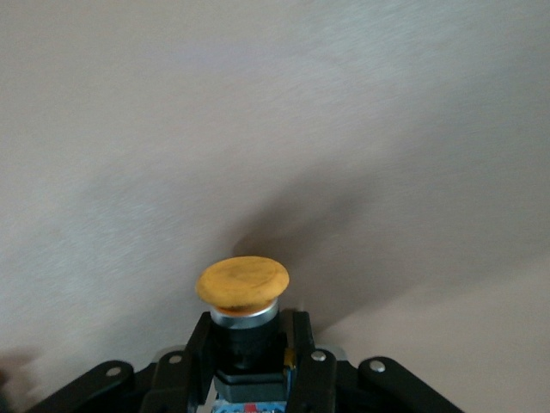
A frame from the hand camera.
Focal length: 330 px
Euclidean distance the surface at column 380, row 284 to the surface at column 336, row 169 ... 60 mm.
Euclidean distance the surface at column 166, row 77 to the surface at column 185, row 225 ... 65 mm.
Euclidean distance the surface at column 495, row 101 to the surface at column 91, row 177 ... 180 mm.
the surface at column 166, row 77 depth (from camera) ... 140 mm.
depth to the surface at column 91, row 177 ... 151 mm.
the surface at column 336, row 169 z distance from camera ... 147 mm.
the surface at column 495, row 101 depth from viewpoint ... 138 mm.
